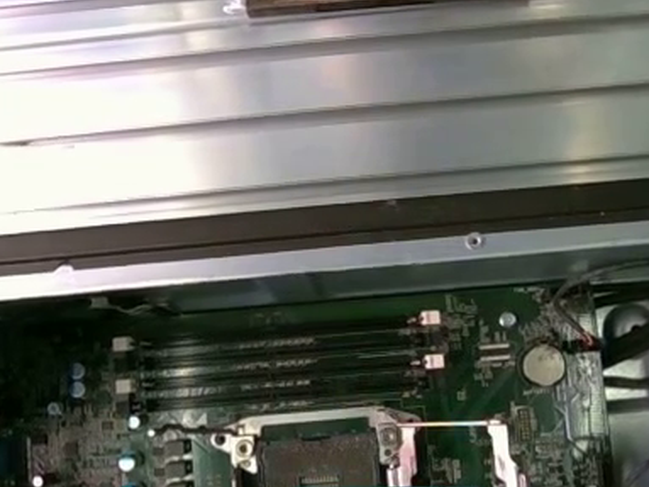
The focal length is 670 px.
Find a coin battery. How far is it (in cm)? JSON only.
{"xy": [541, 362], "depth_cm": 32.5}
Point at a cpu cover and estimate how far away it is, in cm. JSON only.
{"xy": [507, 484], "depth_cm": 32.3}
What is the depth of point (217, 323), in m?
0.335
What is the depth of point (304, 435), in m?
0.328
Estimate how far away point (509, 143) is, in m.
0.359
